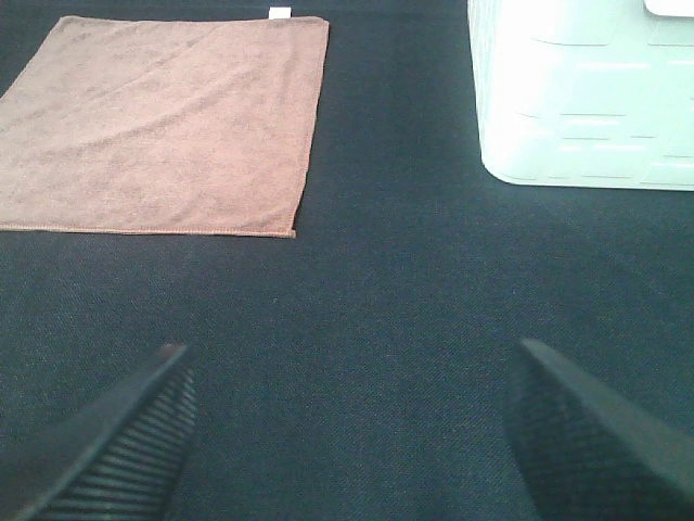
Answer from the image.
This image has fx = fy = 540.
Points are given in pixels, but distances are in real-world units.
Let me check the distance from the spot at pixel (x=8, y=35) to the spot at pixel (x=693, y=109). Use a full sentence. The spot at pixel (x=8, y=35) and the spot at pixel (x=693, y=109) sit about 69.1cm from each other.
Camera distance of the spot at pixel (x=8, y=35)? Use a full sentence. The spot at pixel (x=8, y=35) is at a depth of 62.7cm.
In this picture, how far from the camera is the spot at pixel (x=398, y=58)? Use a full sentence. The spot at pixel (x=398, y=58) is at a depth of 58.5cm.
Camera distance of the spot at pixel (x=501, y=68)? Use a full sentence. The z-distance from the camera to the spot at pixel (x=501, y=68) is 40.1cm.
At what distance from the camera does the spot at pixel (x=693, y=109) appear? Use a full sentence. Looking through the camera, the spot at pixel (x=693, y=109) is about 38.3cm away.
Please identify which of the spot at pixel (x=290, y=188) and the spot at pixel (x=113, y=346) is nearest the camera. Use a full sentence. Of the spot at pixel (x=290, y=188) and the spot at pixel (x=113, y=346), the lower depth value goes to the spot at pixel (x=113, y=346).
